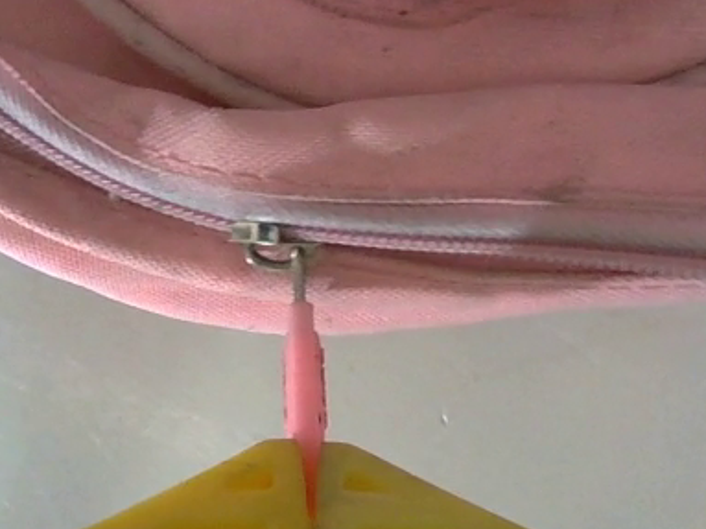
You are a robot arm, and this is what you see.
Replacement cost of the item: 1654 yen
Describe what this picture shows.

A yellow gripper is holding the pink pull tab of a zipper on a pink fabric item that rests on a grey surface.

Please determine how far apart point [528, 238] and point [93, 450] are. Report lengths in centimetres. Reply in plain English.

Straight line: 12.9 cm.

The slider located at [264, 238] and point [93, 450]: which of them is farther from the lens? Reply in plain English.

Point [93, 450] is more distant.

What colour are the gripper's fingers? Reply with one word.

Yellow

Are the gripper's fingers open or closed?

The gripper is closed on the pull tab.

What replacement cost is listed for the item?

The listed replacement cost is 1654 yen.

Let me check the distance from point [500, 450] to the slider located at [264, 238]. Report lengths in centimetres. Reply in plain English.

I get 8.9 cm.

